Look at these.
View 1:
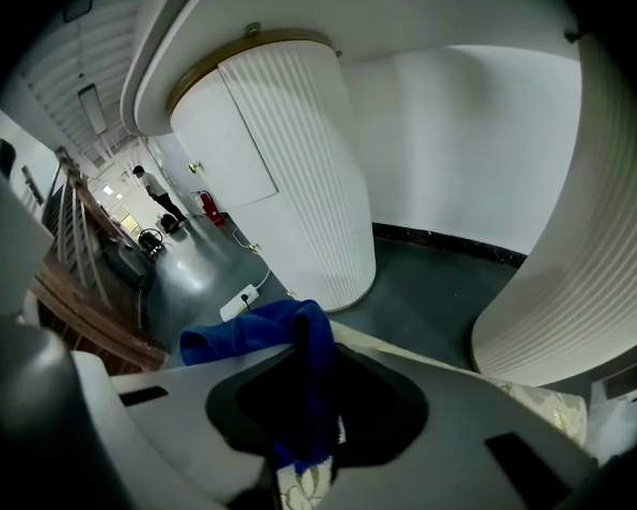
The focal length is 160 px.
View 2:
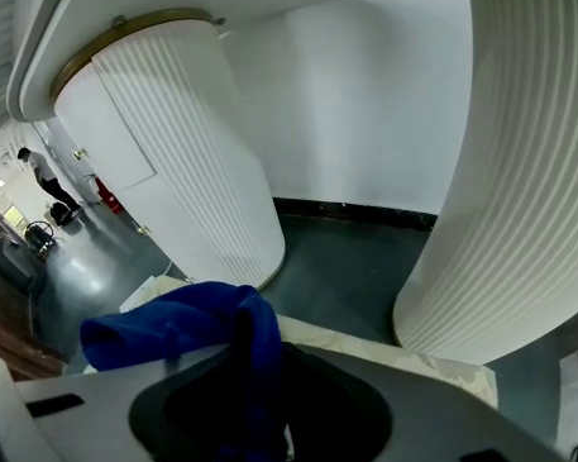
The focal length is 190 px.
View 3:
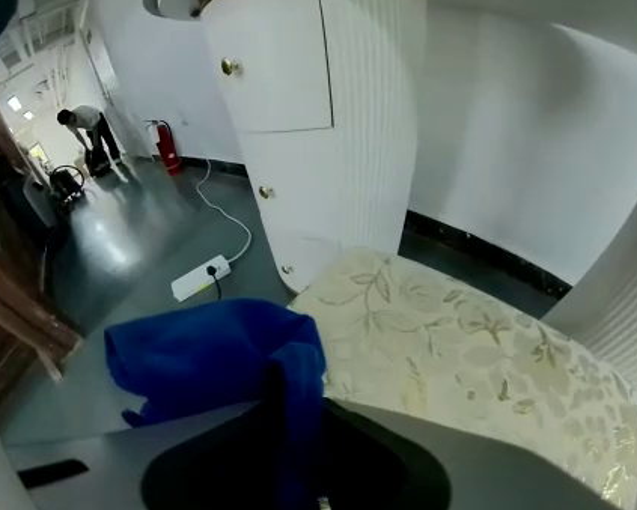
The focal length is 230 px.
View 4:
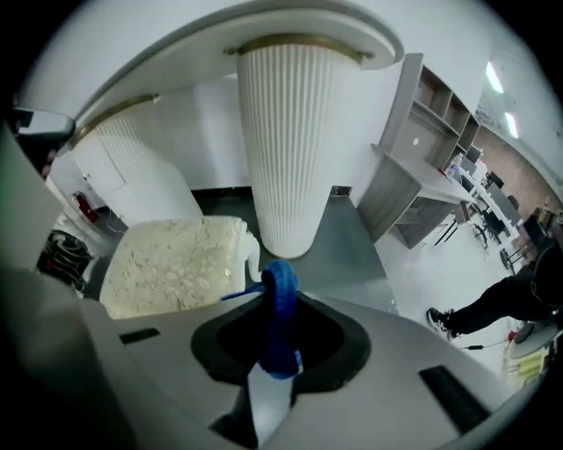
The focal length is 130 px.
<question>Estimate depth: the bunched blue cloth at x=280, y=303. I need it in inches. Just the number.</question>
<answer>3.8</answer>
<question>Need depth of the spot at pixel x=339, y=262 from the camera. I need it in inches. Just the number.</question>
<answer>24.6</answer>
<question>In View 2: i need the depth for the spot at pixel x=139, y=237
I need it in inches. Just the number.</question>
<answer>41.6</answer>
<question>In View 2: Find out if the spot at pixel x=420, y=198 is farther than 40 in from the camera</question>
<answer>No.</answer>
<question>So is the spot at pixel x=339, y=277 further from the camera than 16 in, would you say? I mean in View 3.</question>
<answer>No.</answer>
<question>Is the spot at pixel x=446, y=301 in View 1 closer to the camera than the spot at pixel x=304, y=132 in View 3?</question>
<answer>No.</answer>
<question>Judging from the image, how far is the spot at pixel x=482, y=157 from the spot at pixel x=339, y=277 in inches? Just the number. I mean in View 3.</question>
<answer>26.0</answer>
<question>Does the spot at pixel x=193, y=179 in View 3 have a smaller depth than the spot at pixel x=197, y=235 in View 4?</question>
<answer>No.</answer>
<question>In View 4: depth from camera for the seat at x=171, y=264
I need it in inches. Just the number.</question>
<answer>7.1</answer>
